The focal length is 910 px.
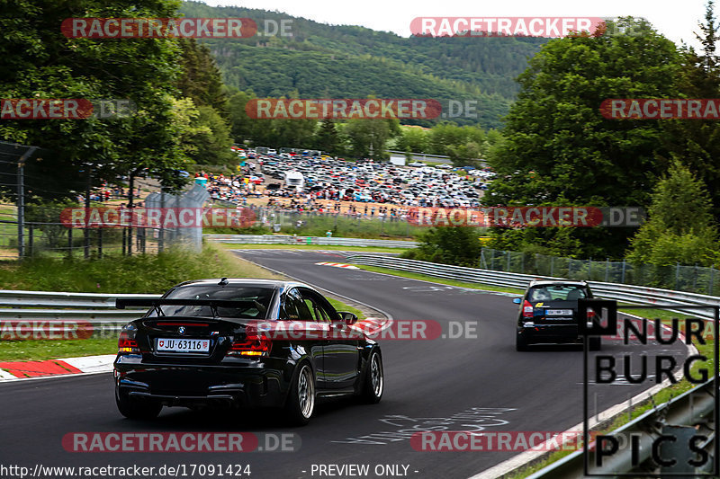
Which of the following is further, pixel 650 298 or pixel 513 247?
pixel 513 247

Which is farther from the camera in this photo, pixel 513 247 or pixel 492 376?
pixel 513 247

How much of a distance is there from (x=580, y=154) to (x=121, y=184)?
98.6ft

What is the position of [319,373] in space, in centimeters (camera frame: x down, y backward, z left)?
(143, -969, 43)

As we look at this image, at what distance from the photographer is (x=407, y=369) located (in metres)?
15.0

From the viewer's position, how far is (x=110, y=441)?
7.93 m

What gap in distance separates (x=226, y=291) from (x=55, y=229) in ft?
38.3

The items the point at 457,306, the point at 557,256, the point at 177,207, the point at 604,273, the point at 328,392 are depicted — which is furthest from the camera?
the point at 557,256

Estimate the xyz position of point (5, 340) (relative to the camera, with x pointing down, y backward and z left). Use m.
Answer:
(1.82, -16.44, 6.41)

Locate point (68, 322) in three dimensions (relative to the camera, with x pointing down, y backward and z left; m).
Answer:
(1.57, -17.23, 5.52)

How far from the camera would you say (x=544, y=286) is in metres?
19.2

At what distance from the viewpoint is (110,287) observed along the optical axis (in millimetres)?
20547

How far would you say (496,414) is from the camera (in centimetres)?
1023

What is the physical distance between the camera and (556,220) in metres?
48.1

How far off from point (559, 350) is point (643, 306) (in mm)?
14499

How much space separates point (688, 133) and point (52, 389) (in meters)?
40.8

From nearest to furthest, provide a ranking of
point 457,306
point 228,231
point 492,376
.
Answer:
point 492,376 < point 457,306 < point 228,231

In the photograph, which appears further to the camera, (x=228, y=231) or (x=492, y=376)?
(x=228, y=231)

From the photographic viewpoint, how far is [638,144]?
47.3m

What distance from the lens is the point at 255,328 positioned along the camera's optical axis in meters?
8.65

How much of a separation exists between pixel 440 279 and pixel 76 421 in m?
39.6

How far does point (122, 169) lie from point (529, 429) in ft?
53.6

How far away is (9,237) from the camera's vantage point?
18.4m
